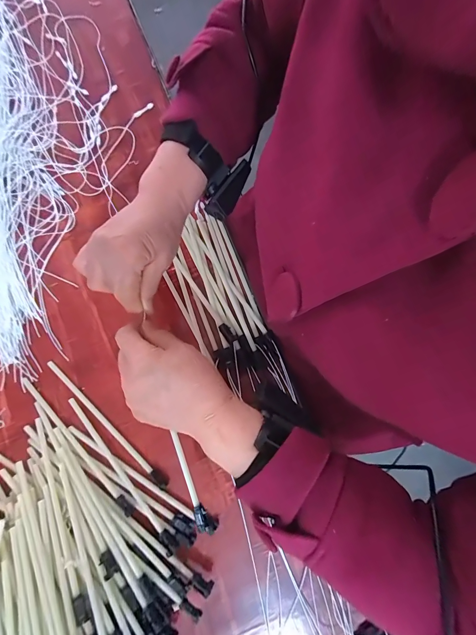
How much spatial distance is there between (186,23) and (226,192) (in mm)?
1610

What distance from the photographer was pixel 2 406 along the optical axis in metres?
0.35

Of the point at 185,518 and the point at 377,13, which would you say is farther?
the point at 185,518

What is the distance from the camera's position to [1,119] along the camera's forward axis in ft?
1.32

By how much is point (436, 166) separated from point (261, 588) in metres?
0.41

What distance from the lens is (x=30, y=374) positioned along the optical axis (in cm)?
35.7

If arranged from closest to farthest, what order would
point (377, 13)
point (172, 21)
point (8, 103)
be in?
1. point (377, 13)
2. point (8, 103)
3. point (172, 21)

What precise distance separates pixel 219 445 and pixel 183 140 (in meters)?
0.28

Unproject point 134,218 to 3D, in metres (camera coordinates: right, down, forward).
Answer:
(-0.098, -0.094, 0.286)

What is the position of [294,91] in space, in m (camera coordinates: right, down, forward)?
(0.037, -0.146, 0.195)

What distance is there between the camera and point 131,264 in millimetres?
273

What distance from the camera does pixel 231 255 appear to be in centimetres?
39.4

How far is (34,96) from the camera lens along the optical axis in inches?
16.19

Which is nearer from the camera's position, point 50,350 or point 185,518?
point 185,518

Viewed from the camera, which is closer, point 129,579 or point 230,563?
point 129,579

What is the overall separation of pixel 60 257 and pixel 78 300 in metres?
0.06

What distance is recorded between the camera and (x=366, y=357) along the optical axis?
0.642 feet

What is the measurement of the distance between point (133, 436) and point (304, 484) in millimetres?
212

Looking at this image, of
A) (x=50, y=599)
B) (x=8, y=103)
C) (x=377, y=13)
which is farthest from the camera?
(x=8, y=103)

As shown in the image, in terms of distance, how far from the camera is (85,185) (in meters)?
0.40

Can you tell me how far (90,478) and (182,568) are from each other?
5.27 inches

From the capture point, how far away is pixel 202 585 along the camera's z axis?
307mm

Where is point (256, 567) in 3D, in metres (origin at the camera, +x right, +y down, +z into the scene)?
(0.020, 0.270, 0.327)
